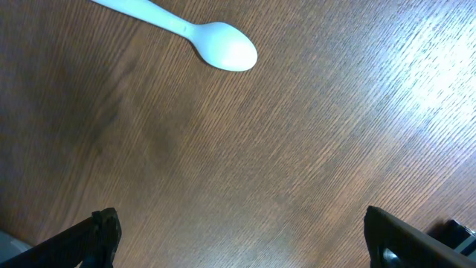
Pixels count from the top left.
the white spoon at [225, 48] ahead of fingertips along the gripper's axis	12.8 centimetres.
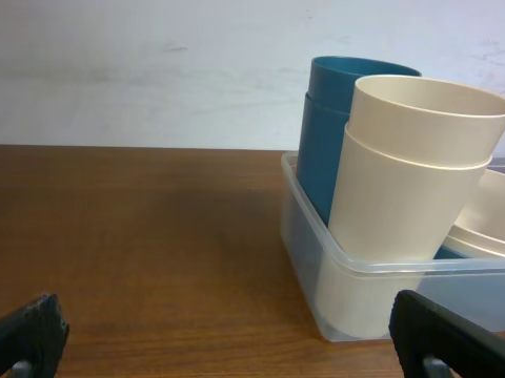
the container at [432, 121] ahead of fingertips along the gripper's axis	10.7 centimetres.
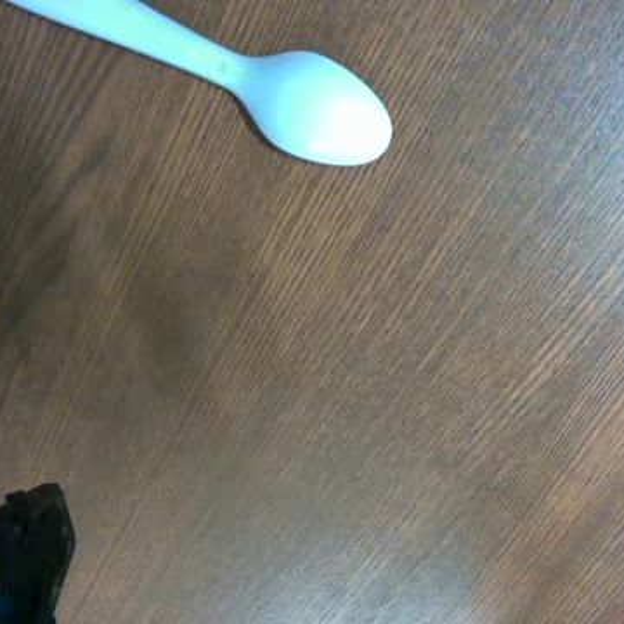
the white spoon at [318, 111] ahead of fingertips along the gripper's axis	12.8 centimetres.
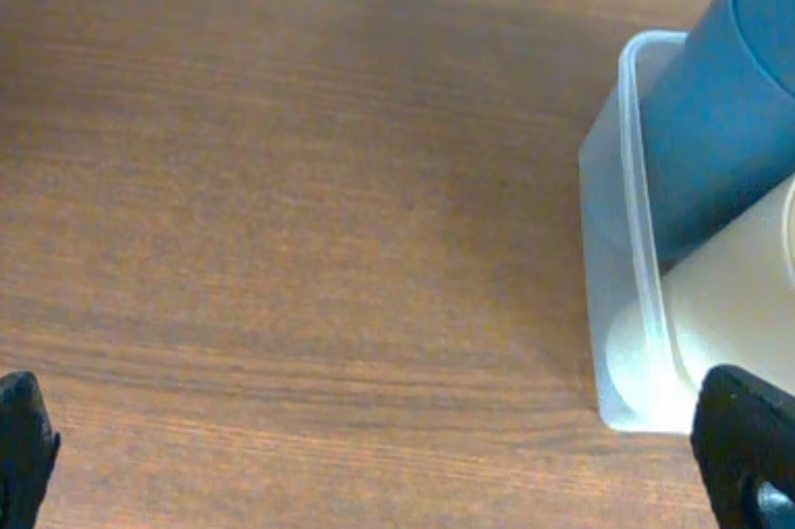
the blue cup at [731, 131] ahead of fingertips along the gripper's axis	16.7 centimetres.
